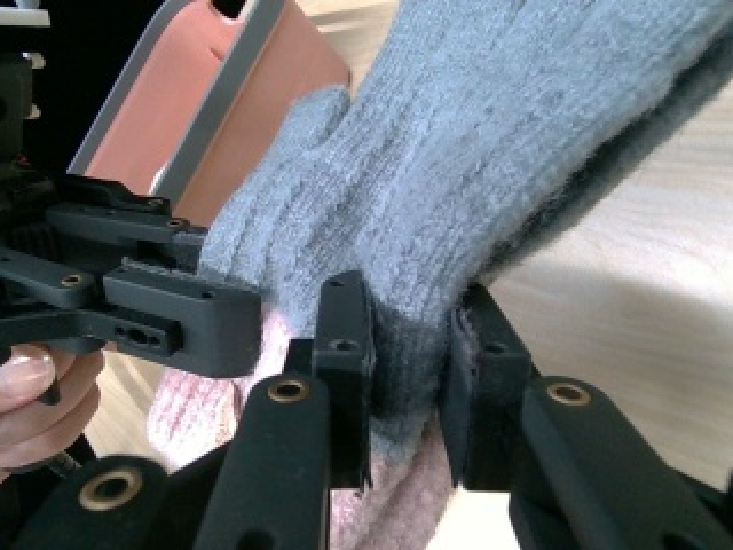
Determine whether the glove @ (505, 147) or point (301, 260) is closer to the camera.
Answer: The glove @ (505, 147)
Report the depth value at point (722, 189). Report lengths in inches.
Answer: 7.2 inches
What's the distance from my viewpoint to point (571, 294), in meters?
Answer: 0.202 meters
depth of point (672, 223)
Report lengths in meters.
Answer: 0.188 meters
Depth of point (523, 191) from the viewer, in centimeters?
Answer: 8.5 centimeters
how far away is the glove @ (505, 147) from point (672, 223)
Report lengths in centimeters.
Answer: 13.5 centimeters
